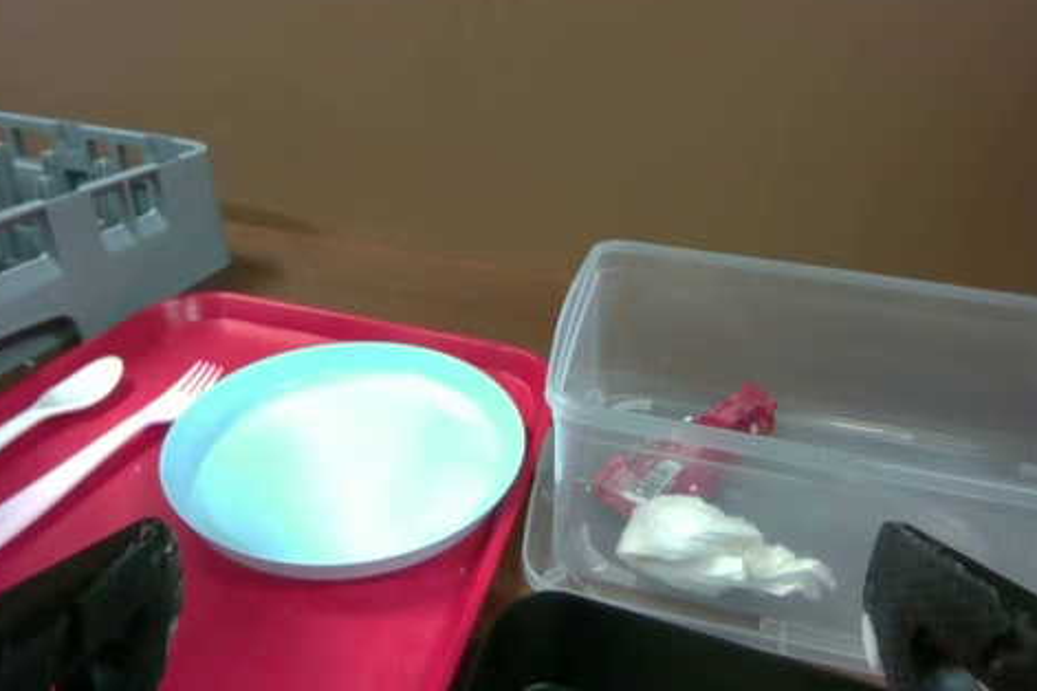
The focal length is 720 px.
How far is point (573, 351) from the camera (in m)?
0.315
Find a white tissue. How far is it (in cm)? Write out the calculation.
Position in the image: (694, 546)
Endpoints: (633, 517), (794, 593)
Span in the image = sqrt((794 - 633)^2 + (593 - 517)^2) = 178 px
True span: about 7.1 cm
Distance from the camera = focal length * true span / span in the image = 720 * 7.1 / 178 = 28.7 cm
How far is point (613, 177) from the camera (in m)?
0.600
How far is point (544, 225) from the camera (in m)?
0.633
